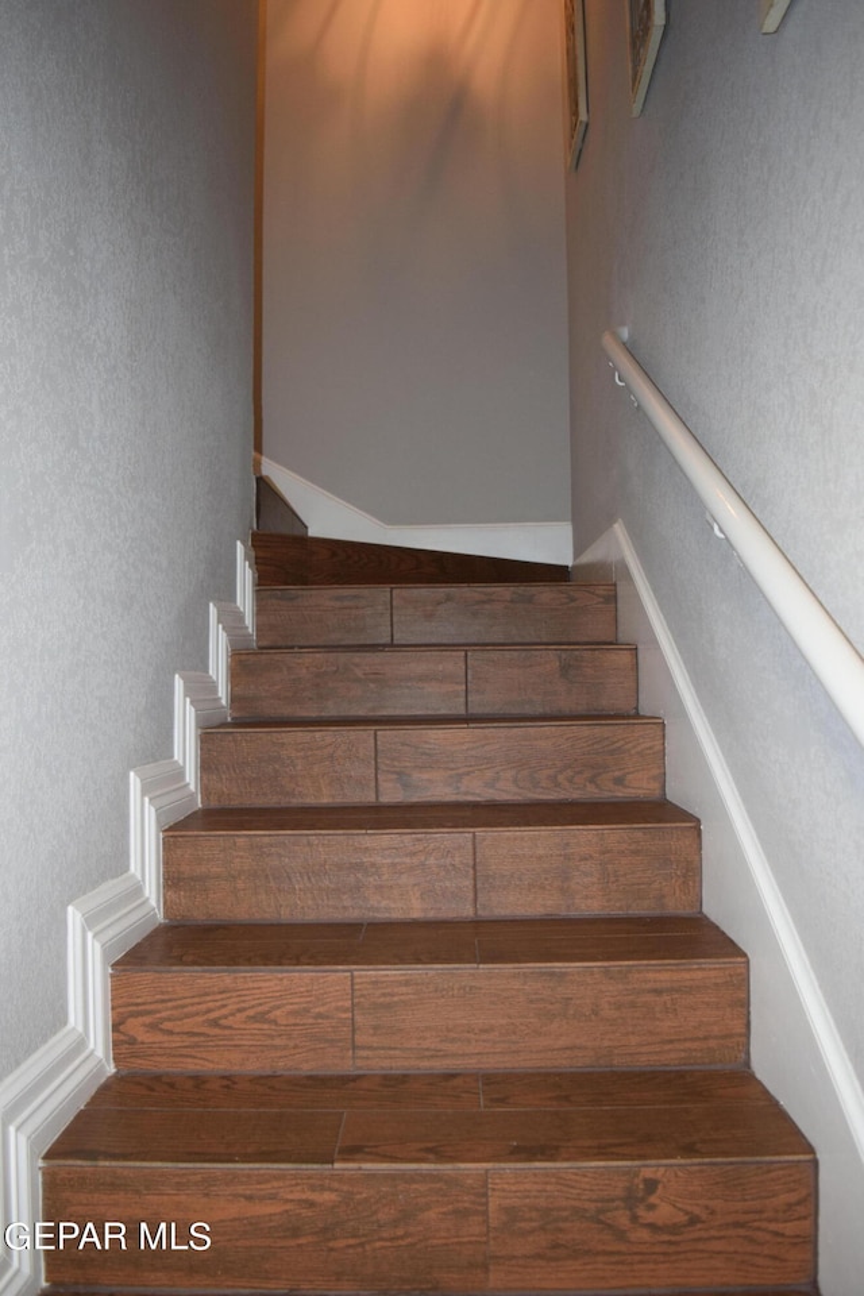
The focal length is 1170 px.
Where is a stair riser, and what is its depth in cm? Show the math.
Location: (431, 1019)
Endpoints: (118, 1025), (744, 1014)
Span in pixels = sqrt((744 - 118)^2 + (1025 - 1014)^2) = 626 px
True span ≈ 91.0 cm
Depth = focal length * true span / span in pixels = 1170 * 91.0 / 626 = 170.1 cm
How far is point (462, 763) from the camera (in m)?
2.159
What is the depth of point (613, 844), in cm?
192.0
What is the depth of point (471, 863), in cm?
192.1
